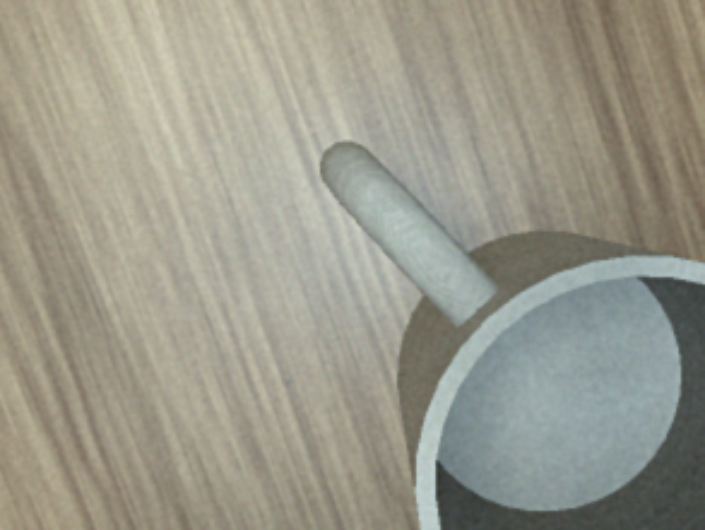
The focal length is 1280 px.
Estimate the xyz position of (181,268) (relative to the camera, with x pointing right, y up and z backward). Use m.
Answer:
(-0.040, -0.001, -0.299)

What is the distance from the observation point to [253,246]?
299 millimetres

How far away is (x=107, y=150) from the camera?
298 millimetres

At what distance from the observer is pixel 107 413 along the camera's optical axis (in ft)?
0.989

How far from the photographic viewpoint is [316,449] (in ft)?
0.989

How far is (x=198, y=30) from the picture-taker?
29.6 cm

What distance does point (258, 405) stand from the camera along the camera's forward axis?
0.301m

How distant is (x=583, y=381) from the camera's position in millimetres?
296

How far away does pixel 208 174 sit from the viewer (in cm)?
29.8
